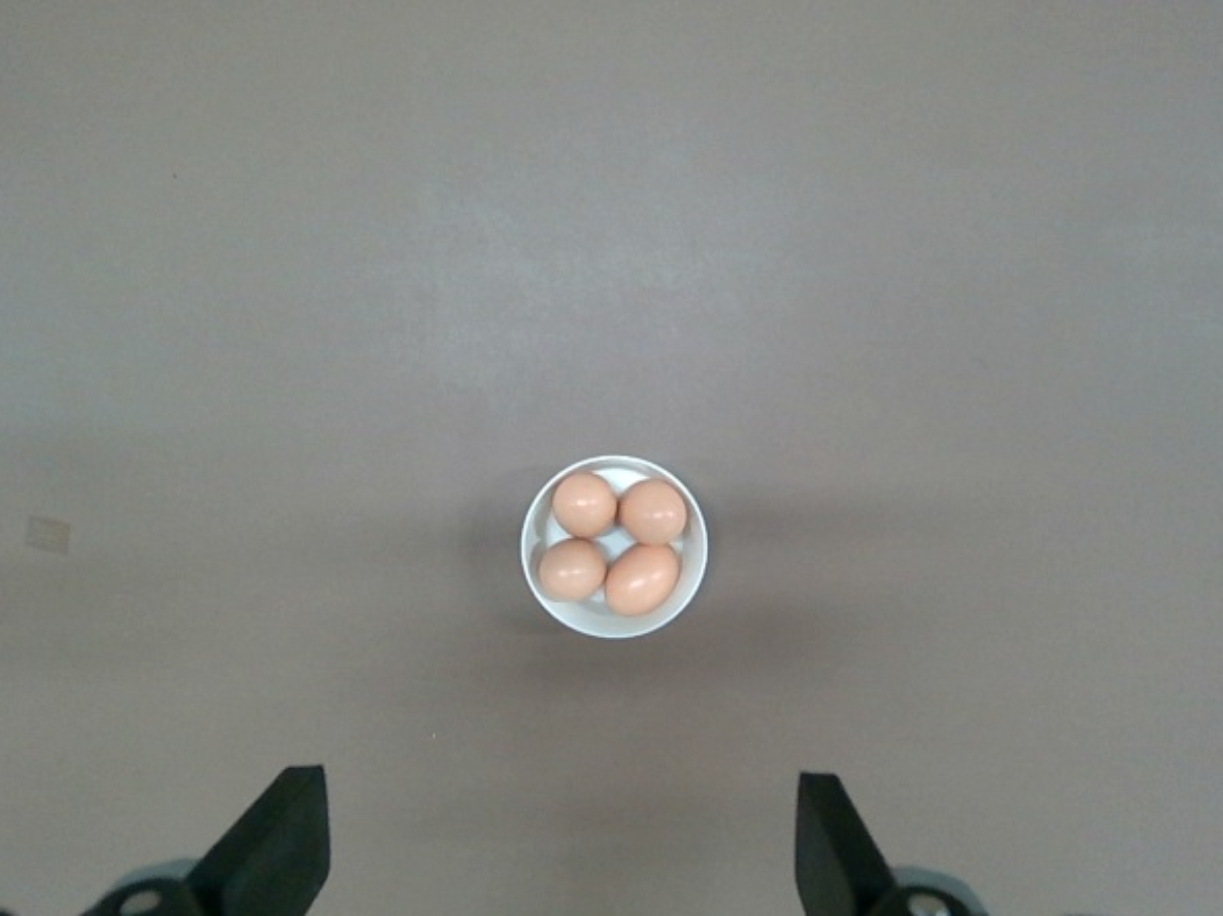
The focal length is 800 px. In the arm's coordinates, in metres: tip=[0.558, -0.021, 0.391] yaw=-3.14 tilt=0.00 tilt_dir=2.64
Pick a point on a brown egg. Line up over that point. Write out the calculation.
Brown egg: pixel (642, 578)
Spot straight below the gripper: (597, 529)
Error right in the image ≈ 0.028 m
Error up in the image ≈ -0.033 m
Image right, in the arm's axes = (cos(yaw), sin(yaw)) = (cos(-3.14), sin(-3.14)) = (-1.000, -0.002)
Image up, in the arm's axes = (-sin(yaw), cos(yaw)) = (0.002, -1.000)
Move = error right × image right + error up × image up = 0.028 × (-1.000, -0.002) + (-0.033) × (0.002, -1.000) = (-0.028, 0.033) m
Goal = tip + move = (0.558, -0.021) + (-0.028, 0.033) = (0.530, 0.012) m
Distance to move = √((-0.028)² + 0.033²) = 0.043 m
Lined up before the move (within 0.02 m)? 0.043 ≥ 0.02, so no
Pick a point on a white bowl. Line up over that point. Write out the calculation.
White bowl: pixel (586, 617)
Spot straight below the gripper: (597, 529)
Error right in the image ≈ -0.008 m
Error up in the image ≈ -0.060 m
Image right, in the arm's axes = (cos(yaw), sin(yaw)) = (cos(-3.14), sin(-3.14)) = (-1.000, -0.002)
Image up, in the arm's axes = (-sin(yaw), cos(yaw)) = (0.002, -1.000)
Move = error right × image right + error up × image up = -0.008 × (-1.000, -0.002) + (-0.060) × (0.002, -1.000) = (0.008, 0.060) m
Goal = tip + move = (0.558, -0.021) + (0.008, 0.060) = (0.566, 0.039) m
Distance to move = √(0.008² + 0.060²) = 0.061 m
Lined up before the move (within 0.02 m)? 0.061 ≥ 0.02, so no
